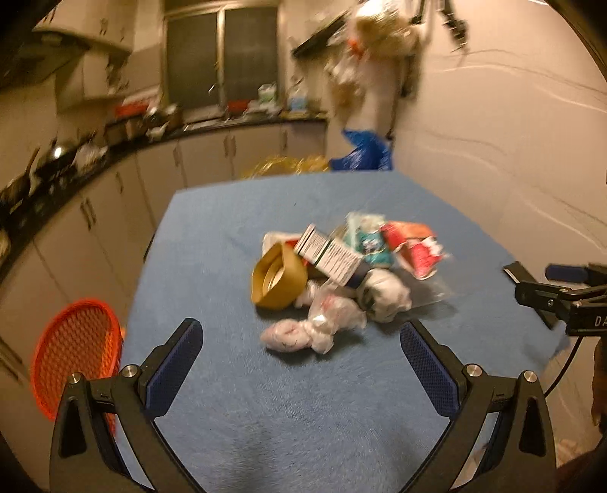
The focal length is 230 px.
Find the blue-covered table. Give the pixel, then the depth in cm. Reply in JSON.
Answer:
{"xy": [266, 398], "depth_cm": 18.5}

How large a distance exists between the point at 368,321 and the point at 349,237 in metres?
0.105

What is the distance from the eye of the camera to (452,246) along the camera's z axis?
0.388m

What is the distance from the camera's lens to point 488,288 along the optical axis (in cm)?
29.3

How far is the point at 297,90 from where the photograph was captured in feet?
5.487

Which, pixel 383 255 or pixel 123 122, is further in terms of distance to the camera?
pixel 123 122

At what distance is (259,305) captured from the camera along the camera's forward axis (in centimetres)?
25.7

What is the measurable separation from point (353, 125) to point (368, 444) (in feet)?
4.569

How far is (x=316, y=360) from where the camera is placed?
22.1 centimetres

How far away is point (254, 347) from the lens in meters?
0.231

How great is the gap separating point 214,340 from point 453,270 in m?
0.371

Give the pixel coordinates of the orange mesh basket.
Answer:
(74, 349)

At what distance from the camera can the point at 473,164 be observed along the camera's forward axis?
0.522 meters

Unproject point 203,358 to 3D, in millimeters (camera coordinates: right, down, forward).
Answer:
(-105, 113, 213)

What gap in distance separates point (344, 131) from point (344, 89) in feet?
0.924

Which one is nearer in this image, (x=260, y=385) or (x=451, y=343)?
(x=260, y=385)

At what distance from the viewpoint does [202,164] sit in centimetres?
148.9

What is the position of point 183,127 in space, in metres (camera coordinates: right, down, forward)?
(-1.013, -1.071, 1.601)

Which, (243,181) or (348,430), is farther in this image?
(243,181)
